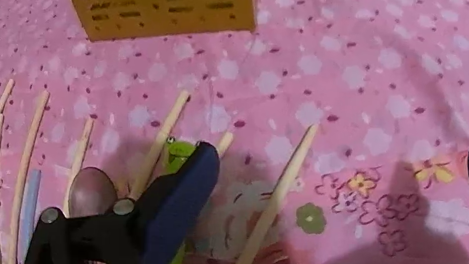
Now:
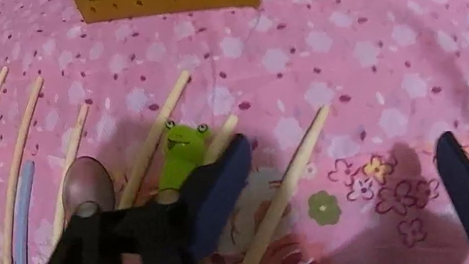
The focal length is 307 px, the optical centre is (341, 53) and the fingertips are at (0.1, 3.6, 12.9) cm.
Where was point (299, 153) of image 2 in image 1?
[289, 168]
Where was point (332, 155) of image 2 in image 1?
[319, 170]
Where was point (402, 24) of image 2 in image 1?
[389, 47]
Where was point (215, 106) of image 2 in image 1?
[212, 123]
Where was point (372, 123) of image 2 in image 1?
[358, 141]
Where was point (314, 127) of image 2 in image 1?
[303, 144]
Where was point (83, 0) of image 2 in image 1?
[88, 19]
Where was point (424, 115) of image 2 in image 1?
[407, 134]
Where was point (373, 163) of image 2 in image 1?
[357, 179]
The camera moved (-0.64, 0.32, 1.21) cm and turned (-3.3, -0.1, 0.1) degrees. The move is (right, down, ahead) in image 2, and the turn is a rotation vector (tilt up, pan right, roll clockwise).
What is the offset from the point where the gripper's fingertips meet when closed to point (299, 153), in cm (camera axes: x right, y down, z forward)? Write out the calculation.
Same point in image 1: (289, 168)
Lens distortion: small
Without the rotation = (289, 168) rotated by (3.3, 0.1, -0.1) degrees = (291, 148)
Disparity in x = 291 - 299 = -8 px, too small to triangulate
Depth by eye: about 13.6 cm
Right of the camera: about -1.9 cm
Down from the camera: about 4.6 cm
From the fingertips = (right, down, depth) - fingertips = (-1.9, 4.6, 13.6) - (0.1, 3.6, 12.9) = (-2.0, 1.0, 0.7) cm
Between the fingers? maybe
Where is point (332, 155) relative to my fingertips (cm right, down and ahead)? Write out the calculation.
Same point in image 1: (319, 170)
Lens distortion: small
Without the rotation = (319, 170) rotated by (3.3, 0.1, -0.1) degrees = (320, 150)
Disparity in x = 320 - 332 = -12 px
Pixels from centre = 320 - 341 = -21 px
Depth = (focal length * move right - pixels from centre * move ahead) / disparity = (307 * (-0.64) - (-21) * 1.21) / (-12) = (-196.48 - (-25.41)) / (-12) = -171.07 / (-12) = 14.3 cm
Right of the camera: about -0.4 cm
Down from the camera: about 4.9 cm
From the fingertips = (right, down, depth) - fingertips = (-0.4, 4.9, 14.3) - (0.1, 3.6, 12.9) = (-0.5, 1.3, 1.4) cm
Between the fingers? maybe
